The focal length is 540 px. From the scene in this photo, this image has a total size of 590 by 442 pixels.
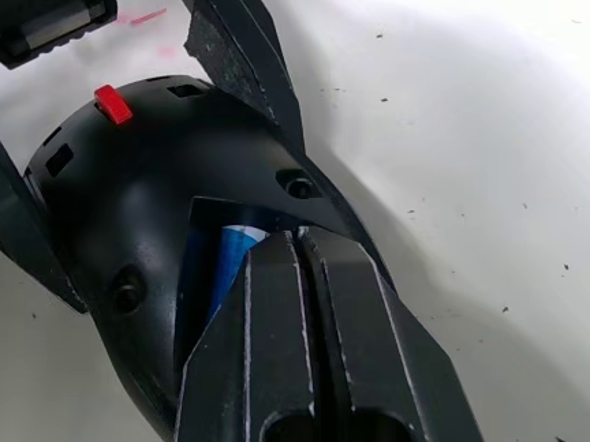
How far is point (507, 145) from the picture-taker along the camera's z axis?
0.454 feet

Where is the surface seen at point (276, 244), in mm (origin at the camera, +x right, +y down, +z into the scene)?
(-3, 4, 91)

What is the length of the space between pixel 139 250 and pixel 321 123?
0.07 metres

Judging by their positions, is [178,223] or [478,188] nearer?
[178,223]

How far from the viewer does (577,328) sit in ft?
0.37

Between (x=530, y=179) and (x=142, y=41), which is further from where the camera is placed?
(x=142, y=41)

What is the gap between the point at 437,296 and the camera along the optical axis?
0.387 ft

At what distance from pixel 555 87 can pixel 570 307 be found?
63mm

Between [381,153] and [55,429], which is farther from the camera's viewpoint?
[381,153]

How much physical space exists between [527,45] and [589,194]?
0.05 meters

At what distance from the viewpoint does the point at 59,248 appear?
0.11 metres

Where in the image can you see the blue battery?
[231, 258]

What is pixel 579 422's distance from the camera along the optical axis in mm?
102

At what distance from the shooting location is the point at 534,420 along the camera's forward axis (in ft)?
0.34

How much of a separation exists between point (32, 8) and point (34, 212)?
61 millimetres

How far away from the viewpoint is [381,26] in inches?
6.57

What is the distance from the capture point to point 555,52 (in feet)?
0.51

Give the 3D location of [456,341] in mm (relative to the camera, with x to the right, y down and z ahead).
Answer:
(33, 24, 112)
